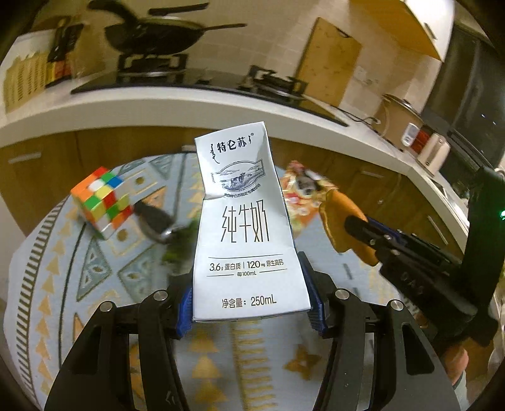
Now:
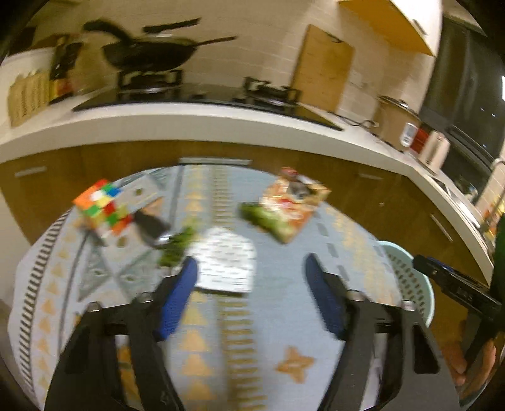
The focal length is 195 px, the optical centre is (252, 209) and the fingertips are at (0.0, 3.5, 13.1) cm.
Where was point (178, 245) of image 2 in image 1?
[184, 240]
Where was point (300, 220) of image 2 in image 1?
[307, 216]
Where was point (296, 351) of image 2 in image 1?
[305, 349]
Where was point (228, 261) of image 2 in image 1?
[238, 259]
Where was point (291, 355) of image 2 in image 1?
[300, 354]
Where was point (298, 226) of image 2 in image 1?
[306, 223]
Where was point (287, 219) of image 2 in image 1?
[295, 214]
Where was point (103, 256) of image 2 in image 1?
[102, 251]
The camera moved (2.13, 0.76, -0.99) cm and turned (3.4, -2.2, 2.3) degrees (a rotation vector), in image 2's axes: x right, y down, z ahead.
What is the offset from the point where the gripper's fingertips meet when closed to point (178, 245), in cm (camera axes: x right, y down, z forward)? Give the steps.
In image 1: (184, 240)
Lens distortion: too large to triangulate
Depth by eye ~ 20.6 cm
Right of the camera ~ -8.3 cm
Down from the camera ~ 4.0 cm
Offset = (right, down, depth) - fingertips = (-8.3, 4.0, 20.6) - (0.0, 3.5, 13.1) = (-8.3, 0.5, 7.5) cm
If I closed now, would that point be between the fingertips? no
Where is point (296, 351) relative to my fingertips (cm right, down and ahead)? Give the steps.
In image 1: (305, 349)
Lens distortion: too large to triangulate
Depth by eye ~ 15.9 cm
Right of the camera ~ 4.6 cm
Down from the camera ~ 14.6 cm
Offset = (right, down, depth) - fingertips = (4.6, 14.6, 15.9) - (0.0, 3.5, 13.1) = (4.6, 11.1, 2.8) cm
If I closed now, would that point be between the fingertips? no
